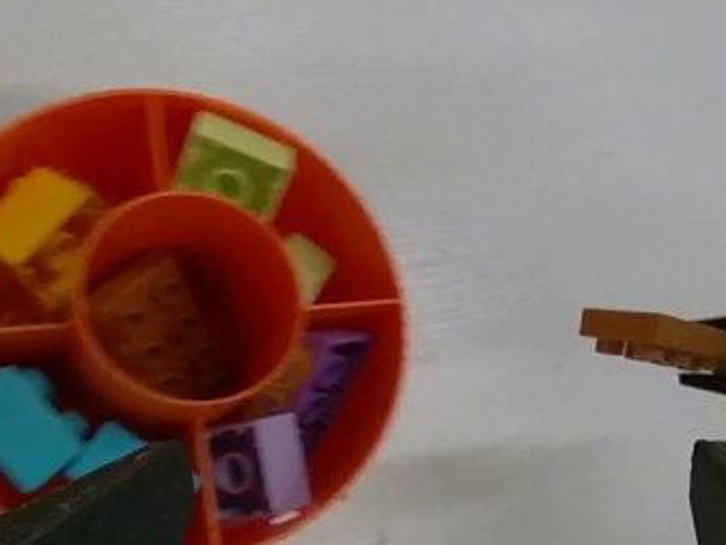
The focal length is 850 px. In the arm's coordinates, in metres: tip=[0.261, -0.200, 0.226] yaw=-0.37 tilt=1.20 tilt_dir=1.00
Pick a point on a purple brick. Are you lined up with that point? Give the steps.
Purple brick: pixel (257, 457)
Going straight down, the gripper lands at: (257, 519)
Gap right in the image ≈ -0.001 m
Gap up in the image ≈ 0.019 m
Image right, in the arm's axes = (cos(yaw), sin(yaw)) = (cos(-0.37), sin(-0.37)) = (0.932, -0.362)
Image up, in the arm's axes = (-sin(yaw), cos(yaw)) = (0.362, 0.932)
Move = gap right × image right + gap up × image up = -0.001 × (0.932, -0.362) + 0.019 × (0.362, 0.932) = (0.006, 0.018) m
New position = tip + move = (0.261, -0.200) + (0.006, 0.018) = (0.267, -0.182) m
Distance to move = √(0.006² + 0.018²) = 0.019 m
Lined up (within 0.02 m)? 0.019 < 0.02, so yes
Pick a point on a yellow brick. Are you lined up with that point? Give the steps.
Yellow brick: pixel (42, 199)
Going straight down, the gripper lands at: (257, 519)
Gap right in the image ≈ -0.071 m
Gap up in the image ≈ 0.092 m
Image right, in the arm's axes = (cos(yaw), sin(yaw)) = (cos(-0.37), sin(-0.37)) = (0.932, -0.362)
Image up, in the arm's axes = (-sin(yaw), cos(yaw)) = (0.362, 0.932)
Move = gap right × image right + gap up × image up = -0.071 × (0.932, -0.362) + 0.092 × (0.362, 0.932) = (-0.033, 0.111) m
New position = tip + move = (0.261, -0.200) + (-0.033, 0.111) = (0.228, -0.089) m
Distance to move = √((-0.033)² + 0.111²) = 0.116 m
Lined up (within 0.02 m)? 0.116 ≥ 0.02, so no
